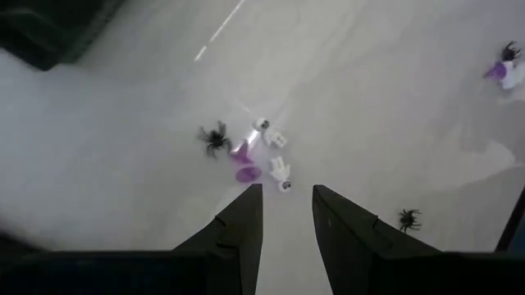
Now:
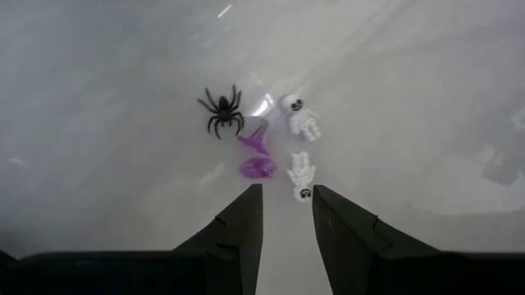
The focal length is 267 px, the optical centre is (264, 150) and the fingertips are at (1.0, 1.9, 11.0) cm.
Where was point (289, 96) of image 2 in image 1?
[258, 119]
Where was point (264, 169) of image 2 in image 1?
[253, 174]
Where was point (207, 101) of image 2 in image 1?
[203, 135]
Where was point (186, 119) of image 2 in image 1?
[188, 150]
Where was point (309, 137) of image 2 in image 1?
[279, 144]
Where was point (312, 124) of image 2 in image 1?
[279, 135]
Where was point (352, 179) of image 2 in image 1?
[326, 171]
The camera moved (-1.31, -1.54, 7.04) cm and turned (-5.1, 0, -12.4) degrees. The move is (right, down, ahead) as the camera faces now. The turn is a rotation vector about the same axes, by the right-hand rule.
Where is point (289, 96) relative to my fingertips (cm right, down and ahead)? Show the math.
Same point in image 1: (258, 119)
Lens distortion: small
Without the rotation = (258, 119) rotated by (5.1, 0, 12.4) degrees = (267, 94)
Parallax in x = 267 - 289 = -22 px
Pixels from centre = 267 - 264 = 3 px
Depth = (focal length * move right - pixels from centre * move ahead) / parallax = (267 * (-1.31) - 3 * 7.04) / (-22) = (-349.77 - 21.12) / (-22) = -370.89 / (-22) = 16.9 cm
Right of the camera = (x - centre x) * depth / focal length = (289 - 264) * 16.9 / 267 = 1.6 cm
Down from the camera = (y - centre y) * depth / focal length = (96 - 150) * 16.9 / 267 = -3.4 cm
From the fingertips = (right, down, depth) - fingertips = (1.6, -3.4, 16.9) - (1.0, 1.9, 11.0) = (0.6, -5.3, 5.9) cm
Between the fingers? no
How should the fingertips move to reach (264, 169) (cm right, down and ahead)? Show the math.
Same point in image 1: (253, 174)
Lens distortion: small
Without the rotation = (253, 174) rotated by (5.1, 0, 12.4) degrees = (251, 147)
Parallax in y = 147 - 169 = -22 px
Pixels from centre = 147 - 150 = -3 px
Depth = (focal length * move down - pixels from centre * move ahead) / parallax = (267 * (-1.54) - (-3) * 7.04) / (-22) = (-411.18 - (-21.12)) / (-22) = -390.06 / (-22) = 17.7 cm
Right of the camera = (x - centre x) * depth / focal length = (264 - 264) * 17.7 / 267 = 0.0 cm
Down from the camera = (y - centre y) * depth / focal length = (169 - 150) * 17.7 / 267 = 1.3 cm
From the fingertips = (right, down, depth) - fingertips = (0.0, 1.3, 17.7) - (1.0, 1.9, 11.0) = (-1.0, -0.6, 6.7) cm
Between the fingers? no
